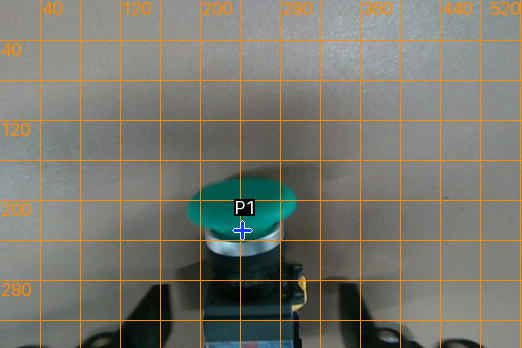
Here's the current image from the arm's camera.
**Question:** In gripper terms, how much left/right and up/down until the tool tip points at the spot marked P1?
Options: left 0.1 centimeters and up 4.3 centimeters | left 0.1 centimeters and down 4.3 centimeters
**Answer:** left 0.1 centimeters and up 4.3 centimeters

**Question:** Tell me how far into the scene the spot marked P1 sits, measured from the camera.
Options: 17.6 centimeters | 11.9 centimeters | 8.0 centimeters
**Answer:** 11.9 centimeters

